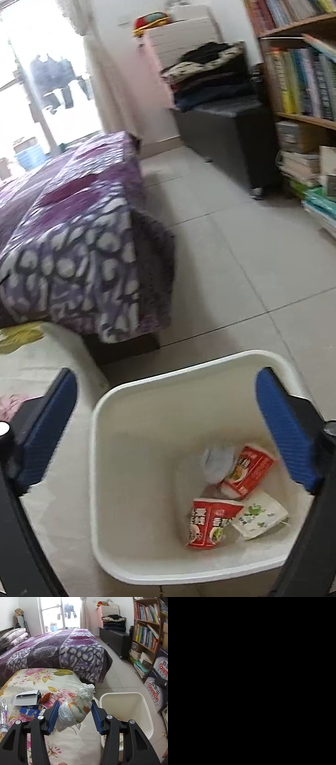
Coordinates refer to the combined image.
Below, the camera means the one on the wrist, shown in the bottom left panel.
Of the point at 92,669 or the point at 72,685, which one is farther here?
the point at 92,669

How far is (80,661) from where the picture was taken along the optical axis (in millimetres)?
465

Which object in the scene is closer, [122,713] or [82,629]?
[122,713]

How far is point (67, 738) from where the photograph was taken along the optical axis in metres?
0.18

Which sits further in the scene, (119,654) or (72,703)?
(119,654)

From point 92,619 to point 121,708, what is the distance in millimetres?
2381

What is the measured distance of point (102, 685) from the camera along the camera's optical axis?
71.5cm

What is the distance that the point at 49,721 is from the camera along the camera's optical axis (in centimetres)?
6.8

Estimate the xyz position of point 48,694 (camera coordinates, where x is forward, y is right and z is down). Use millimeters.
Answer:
(287, -137, 55)

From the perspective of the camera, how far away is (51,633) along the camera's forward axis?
1.17 m

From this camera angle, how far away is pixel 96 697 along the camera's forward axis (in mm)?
617

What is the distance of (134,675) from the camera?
2.728 ft

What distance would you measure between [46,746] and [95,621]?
8.539 ft

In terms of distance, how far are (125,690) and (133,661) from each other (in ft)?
1.81

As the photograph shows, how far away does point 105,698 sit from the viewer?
12.00 inches

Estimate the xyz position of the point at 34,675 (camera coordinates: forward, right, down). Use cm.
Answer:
(39.1, -27.7, -3.1)

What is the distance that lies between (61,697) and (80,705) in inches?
8.66
